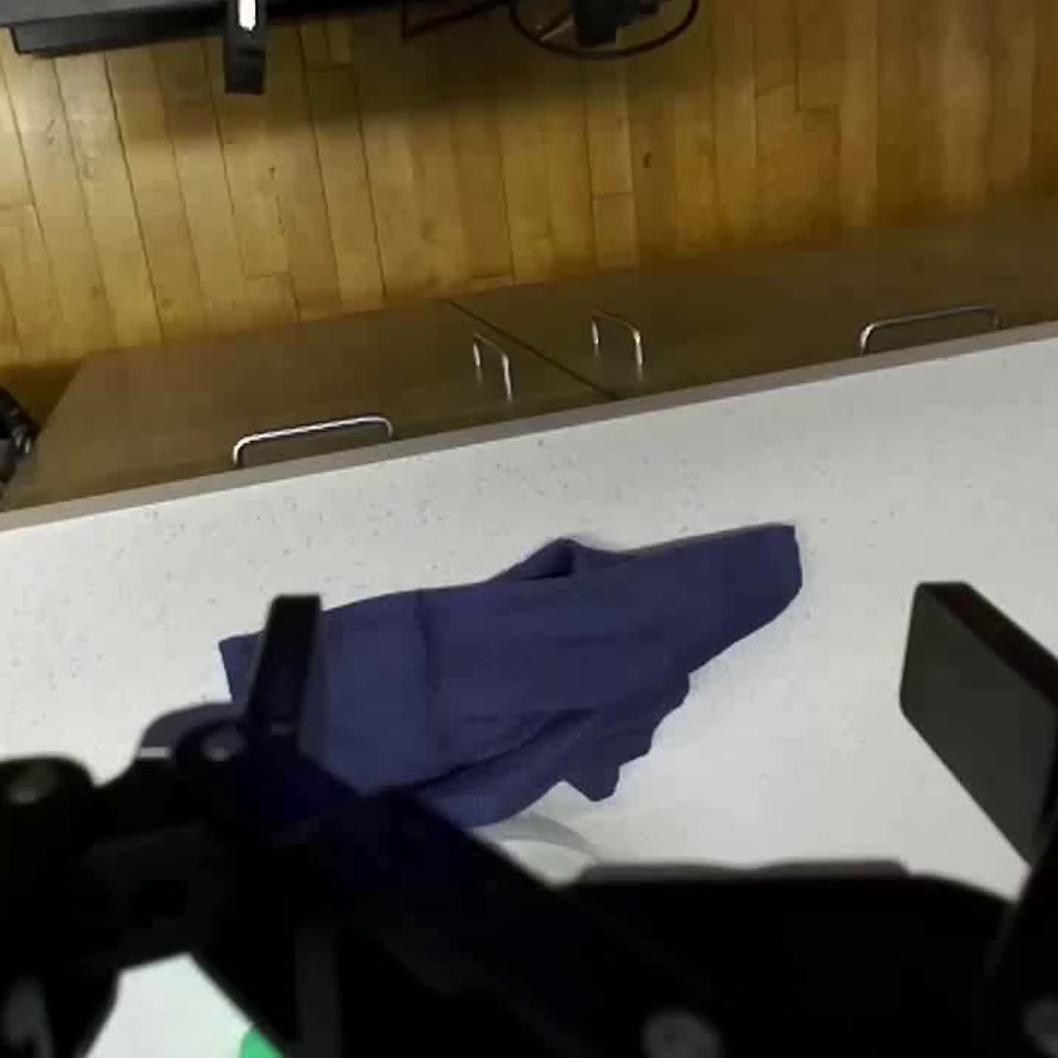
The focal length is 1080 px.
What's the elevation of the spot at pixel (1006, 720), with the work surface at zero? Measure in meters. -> About 0.456 m
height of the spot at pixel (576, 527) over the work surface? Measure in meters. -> About 0.000 m
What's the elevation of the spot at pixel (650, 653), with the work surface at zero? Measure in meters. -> About 0.054 m
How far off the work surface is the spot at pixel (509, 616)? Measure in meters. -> About 0.030 m
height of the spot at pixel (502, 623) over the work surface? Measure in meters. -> About 0.031 m
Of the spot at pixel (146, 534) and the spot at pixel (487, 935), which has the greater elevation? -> The spot at pixel (487, 935)
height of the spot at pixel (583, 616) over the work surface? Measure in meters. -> About 0.041 m
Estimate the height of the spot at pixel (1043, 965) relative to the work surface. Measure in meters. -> About 0.505 m
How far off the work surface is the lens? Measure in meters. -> About 0.557 m
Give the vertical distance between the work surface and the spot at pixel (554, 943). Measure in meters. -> About 0.496 m
